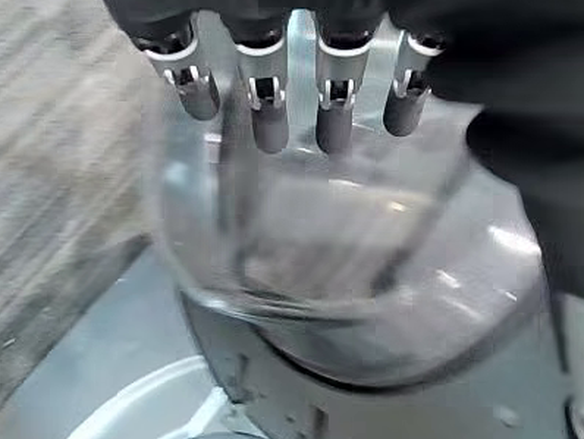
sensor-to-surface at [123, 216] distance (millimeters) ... 642
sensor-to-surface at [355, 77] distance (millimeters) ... 148
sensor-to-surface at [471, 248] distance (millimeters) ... 234
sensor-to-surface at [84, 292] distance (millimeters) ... 617
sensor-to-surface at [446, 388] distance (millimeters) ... 238
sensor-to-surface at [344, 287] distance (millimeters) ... 287
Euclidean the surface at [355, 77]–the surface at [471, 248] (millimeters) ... 128
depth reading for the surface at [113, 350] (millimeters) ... 520
